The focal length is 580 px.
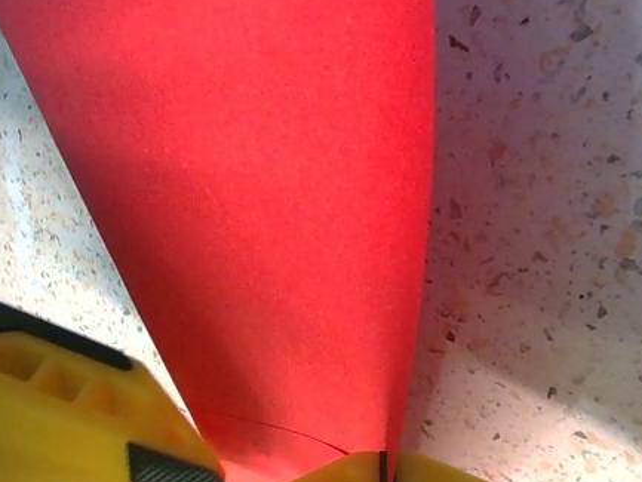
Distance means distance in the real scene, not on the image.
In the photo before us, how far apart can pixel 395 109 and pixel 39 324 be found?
9.8 cm

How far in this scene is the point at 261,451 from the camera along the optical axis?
0.153 meters

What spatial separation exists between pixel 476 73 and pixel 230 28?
0.047 metres

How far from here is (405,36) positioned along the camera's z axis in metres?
0.095

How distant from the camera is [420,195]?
10.4 cm

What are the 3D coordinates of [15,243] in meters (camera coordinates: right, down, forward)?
(-0.123, 0.002, 0.248)

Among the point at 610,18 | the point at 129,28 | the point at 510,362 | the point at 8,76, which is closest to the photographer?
the point at 610,18

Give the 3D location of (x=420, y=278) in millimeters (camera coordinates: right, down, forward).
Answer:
(19, 7, 111)

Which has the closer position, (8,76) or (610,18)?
(610,18)

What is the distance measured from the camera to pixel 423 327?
11.7 centimetres

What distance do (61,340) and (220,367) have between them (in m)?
0.037

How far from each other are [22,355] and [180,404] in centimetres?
6.8

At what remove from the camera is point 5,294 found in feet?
0.893

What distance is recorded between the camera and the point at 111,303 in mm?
206

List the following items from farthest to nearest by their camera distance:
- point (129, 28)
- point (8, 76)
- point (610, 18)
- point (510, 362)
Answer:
point (8, 76), point (129, 28), point (510, 362), point (610, 18)

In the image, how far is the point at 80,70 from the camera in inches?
5.67

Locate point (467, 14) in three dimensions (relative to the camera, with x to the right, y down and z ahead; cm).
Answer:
(2.4, -3.8, 9.6)

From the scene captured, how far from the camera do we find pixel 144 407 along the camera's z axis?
132mm

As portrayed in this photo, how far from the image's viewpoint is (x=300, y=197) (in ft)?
0.376

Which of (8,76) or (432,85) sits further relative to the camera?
(8,76)

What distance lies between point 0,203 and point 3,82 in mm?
53

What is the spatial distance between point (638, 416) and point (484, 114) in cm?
5.7
